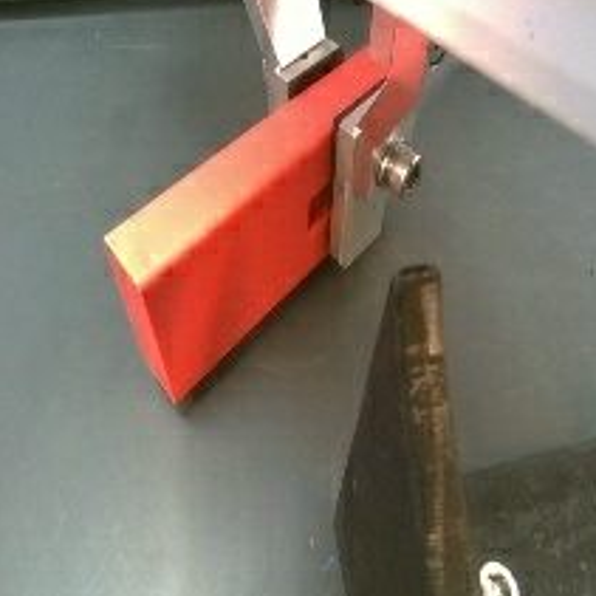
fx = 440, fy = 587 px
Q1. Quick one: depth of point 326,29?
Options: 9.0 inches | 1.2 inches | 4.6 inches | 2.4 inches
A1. 9.0 inches

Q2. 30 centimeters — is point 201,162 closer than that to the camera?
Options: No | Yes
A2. Yes

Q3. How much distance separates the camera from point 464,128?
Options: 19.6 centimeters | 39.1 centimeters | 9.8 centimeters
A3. 19.6 centimeters

